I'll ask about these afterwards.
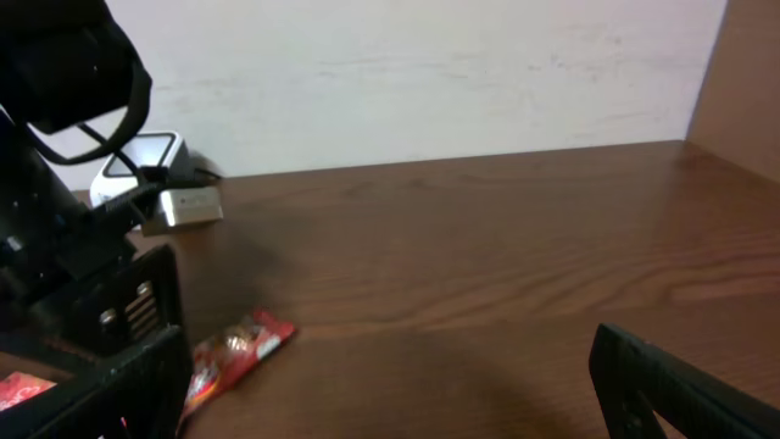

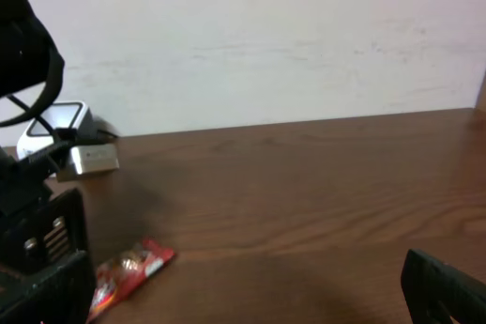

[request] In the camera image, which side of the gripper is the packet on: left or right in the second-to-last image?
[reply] left
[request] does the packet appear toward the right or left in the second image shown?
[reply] left
